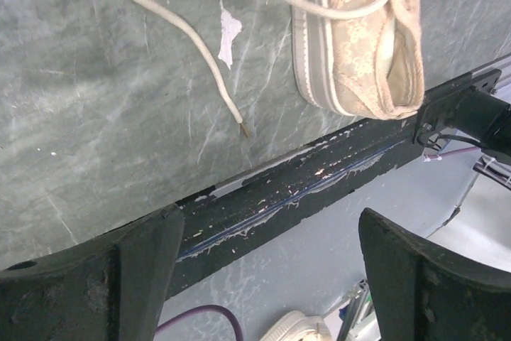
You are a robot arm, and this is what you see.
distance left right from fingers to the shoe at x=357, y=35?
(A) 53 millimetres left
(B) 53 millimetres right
B

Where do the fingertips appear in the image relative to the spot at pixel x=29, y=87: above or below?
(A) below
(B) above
A

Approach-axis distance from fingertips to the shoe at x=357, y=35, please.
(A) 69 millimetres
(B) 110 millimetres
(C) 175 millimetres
B

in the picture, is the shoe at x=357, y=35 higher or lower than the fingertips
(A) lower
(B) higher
B

